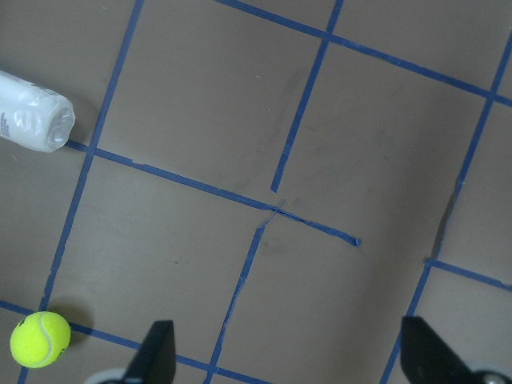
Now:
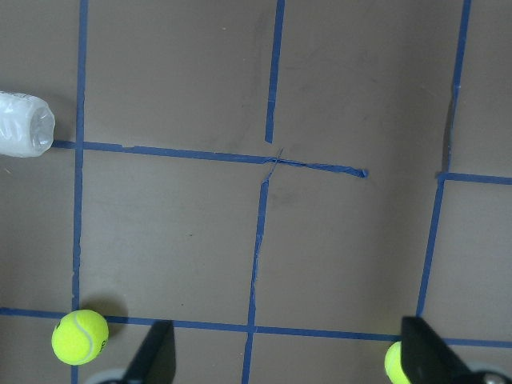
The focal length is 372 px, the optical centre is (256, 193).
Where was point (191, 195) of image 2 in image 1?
[186, 224]
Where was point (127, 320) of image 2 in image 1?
[91, 332]
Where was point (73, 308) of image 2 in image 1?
[40, 307]
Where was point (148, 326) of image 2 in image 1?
[110, 343]
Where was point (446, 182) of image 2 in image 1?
[433, 268]
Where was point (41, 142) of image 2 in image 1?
[56, 139]
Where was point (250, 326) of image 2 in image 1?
[211, 366]
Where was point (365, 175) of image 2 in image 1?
[357, 244]
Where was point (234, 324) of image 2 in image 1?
[196, 360]
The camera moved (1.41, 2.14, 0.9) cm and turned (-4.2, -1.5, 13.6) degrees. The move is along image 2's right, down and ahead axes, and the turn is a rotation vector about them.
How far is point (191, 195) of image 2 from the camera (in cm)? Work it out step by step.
In image 1: (186, 224)
Lens distortion: small
With the camera's turn undone = (186, 224) rotated by (4.2, 1.5, -13.6) degrees = (202, 211)
Parallax in y = 211 - 195 = 16 px
Pixels from centre = 211 - 193 = 18 px
Depth = (focal length · move down - pixels from centre · move ahead) / parallax = (372 · 2.14 - 18 · 0.9) / 16 = (796.08 - 16.2) / 16 = 779.88 / 16 = 48.7 cm
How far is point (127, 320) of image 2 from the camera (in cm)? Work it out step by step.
In image 1: (91, 332)
Lens distortion: small
With the camera's turn undone = (91, 332) rotated by (4.2, 1.5, -13.6) degrees = (139, 333)
Parallax in y = 333 - 320 = 13 px
Pixels from centre = 333 - 193 = 140 px
Depth = (focal length · move down - pixels from centre · move ahead) / parallax = (372 · 2.14 - 140 · 0.9) / 13 = (796.08 - 126) / 13 = 670.08 / 13 = 51.5 cm
